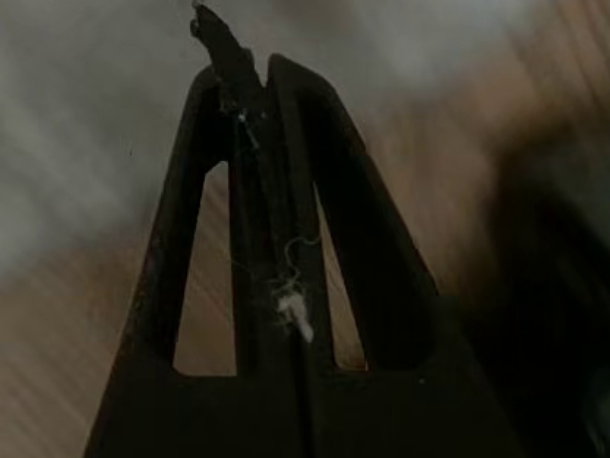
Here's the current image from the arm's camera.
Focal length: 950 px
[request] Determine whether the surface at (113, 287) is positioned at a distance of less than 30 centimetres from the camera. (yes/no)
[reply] No.
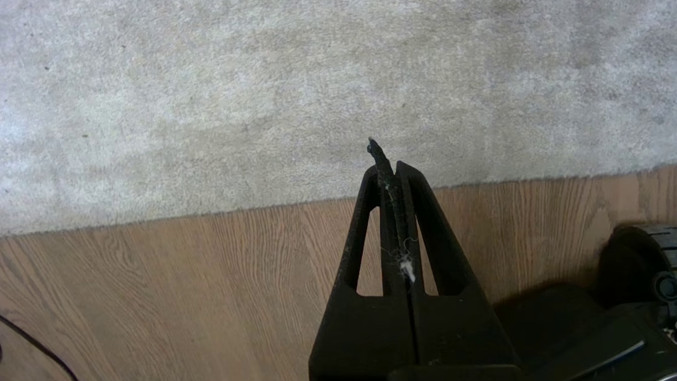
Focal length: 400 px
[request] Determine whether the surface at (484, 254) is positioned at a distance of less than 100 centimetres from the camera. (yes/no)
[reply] Yes.
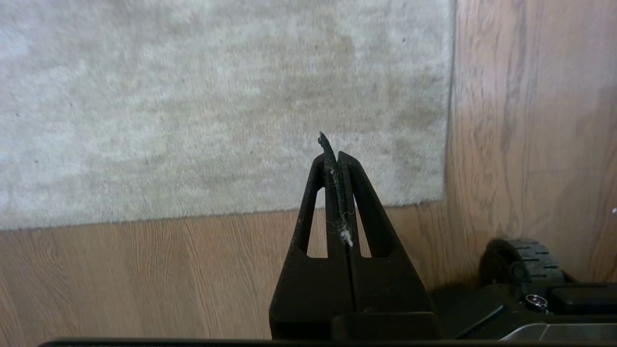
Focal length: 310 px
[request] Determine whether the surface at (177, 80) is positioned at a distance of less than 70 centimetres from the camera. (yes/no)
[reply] Yes.
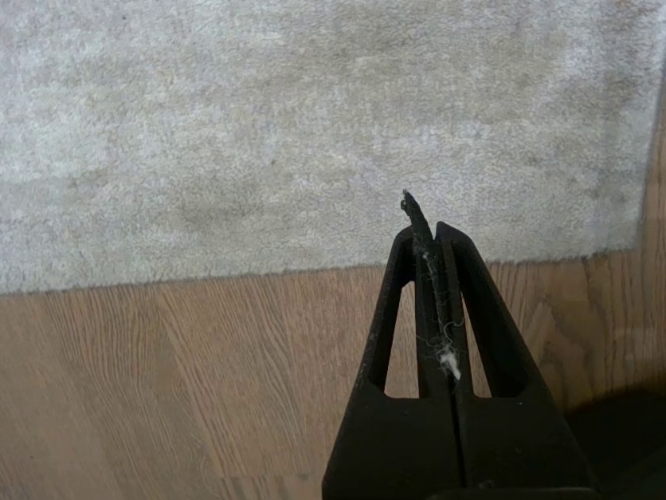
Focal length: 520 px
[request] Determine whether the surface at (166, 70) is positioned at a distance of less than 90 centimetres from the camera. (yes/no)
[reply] Yes.
